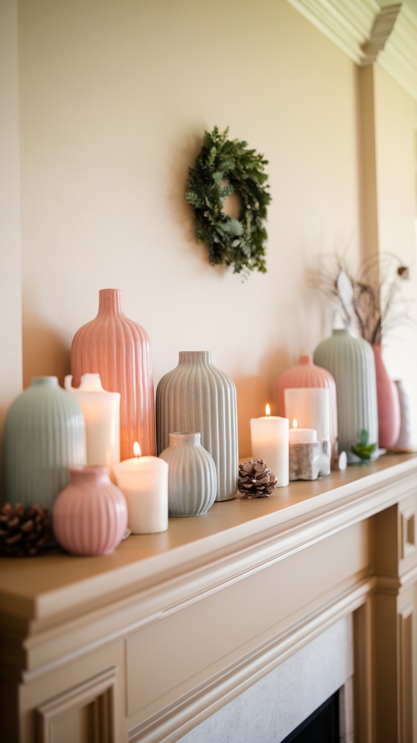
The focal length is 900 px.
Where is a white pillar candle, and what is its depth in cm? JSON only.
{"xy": [99, 419], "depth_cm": 144.0}
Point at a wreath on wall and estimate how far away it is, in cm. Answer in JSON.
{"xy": [212, 193], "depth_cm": 192.5}
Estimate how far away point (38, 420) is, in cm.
133.7
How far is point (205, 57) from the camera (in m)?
1.988
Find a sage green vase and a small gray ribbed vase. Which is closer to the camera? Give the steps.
Sage green vase: pixel (42, 442), depth ≈ 134.0 cm
Small gray ribbed vase: pixel (200, 413), depth ≈ 161.1 cm
Comparison: 134.0 < 161.1
Answer: sage green vase
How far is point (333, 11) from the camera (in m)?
2.471
